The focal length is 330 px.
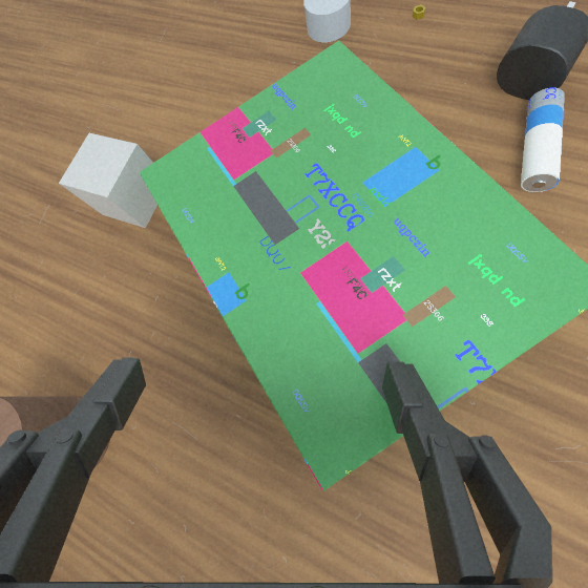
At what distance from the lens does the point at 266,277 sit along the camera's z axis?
19.4 cm

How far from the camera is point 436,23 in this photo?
291 millimetres

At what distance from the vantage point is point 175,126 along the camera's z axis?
0.309 metres

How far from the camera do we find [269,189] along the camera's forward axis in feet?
0.693

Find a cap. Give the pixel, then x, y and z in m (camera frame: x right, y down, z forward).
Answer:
(328, 19), at (0.029, -0.237, 0.288)

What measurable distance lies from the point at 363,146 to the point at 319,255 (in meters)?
0.078

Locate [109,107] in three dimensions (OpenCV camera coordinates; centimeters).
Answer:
(-18.4, -18.6, 33.2)

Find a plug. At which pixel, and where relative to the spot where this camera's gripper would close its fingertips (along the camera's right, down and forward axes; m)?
[544, 50], offset (0.179, -0.196, 0.074)

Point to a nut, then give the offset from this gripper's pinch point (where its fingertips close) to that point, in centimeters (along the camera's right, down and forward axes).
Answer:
[419, 12], offset (12.3, -28.2, 14.5)

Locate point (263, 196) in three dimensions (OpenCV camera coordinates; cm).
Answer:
(-2.0, -6.1, 21.0)

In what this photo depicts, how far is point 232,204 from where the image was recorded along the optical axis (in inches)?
8.37

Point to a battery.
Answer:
[543,141]

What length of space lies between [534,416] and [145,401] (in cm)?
25.0

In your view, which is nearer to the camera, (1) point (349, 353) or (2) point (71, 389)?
(1) point (349, 353)

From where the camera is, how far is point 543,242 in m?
0.172

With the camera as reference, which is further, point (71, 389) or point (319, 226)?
point (71, 389)

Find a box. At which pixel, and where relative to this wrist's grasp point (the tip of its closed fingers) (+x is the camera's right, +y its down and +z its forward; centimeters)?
(358, 254), offset (4.9, -5.7, 4.2)

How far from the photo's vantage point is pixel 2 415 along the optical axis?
17.9 centimetres

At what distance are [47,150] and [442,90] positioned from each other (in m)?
0.370

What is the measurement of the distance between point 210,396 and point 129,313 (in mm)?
95

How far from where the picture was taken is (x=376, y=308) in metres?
0.178

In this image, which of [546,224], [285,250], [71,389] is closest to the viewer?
[285,250]

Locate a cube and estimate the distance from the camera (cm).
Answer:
[111, 179], 24.1 cm
